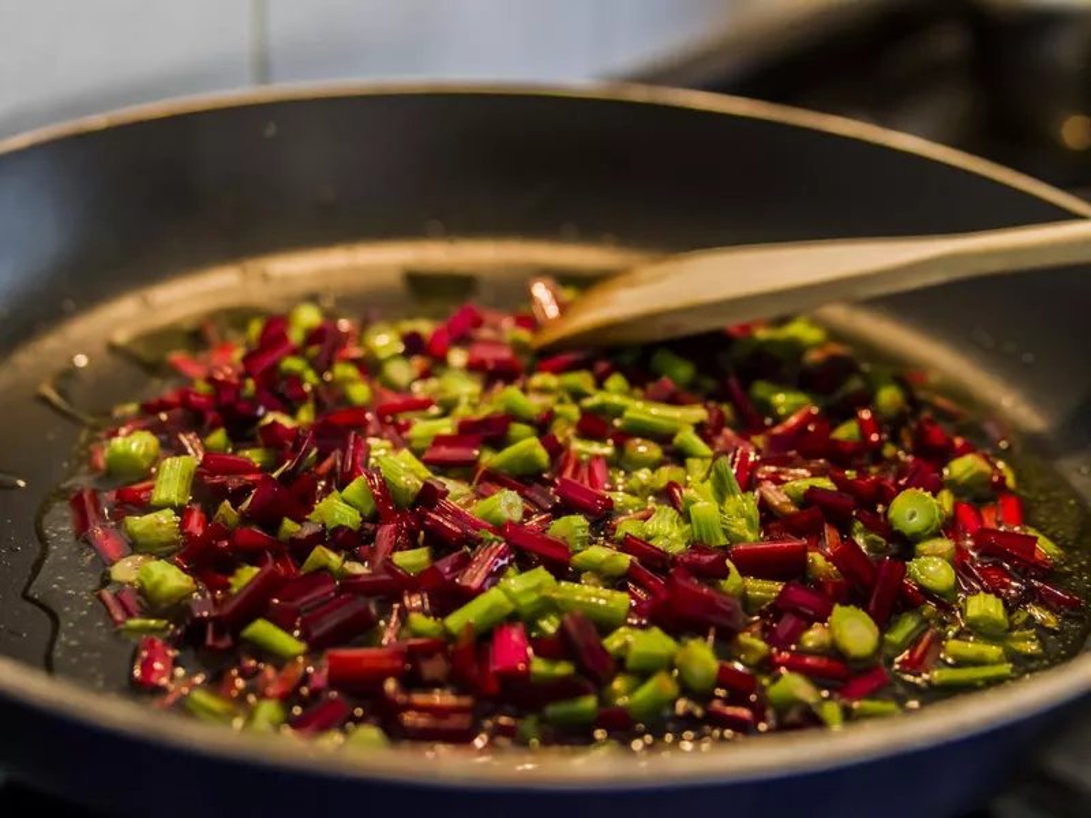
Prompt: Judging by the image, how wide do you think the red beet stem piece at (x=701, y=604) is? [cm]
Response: About 0.9 cm.

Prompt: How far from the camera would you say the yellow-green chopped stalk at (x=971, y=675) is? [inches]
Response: About 14.0 in.

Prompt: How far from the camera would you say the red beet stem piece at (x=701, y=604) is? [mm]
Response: About 357 mm.

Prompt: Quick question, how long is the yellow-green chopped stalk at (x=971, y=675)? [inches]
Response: About 0.7 in.

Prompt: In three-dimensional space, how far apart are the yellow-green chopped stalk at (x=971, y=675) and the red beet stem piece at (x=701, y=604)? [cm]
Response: About 5.7 cm.

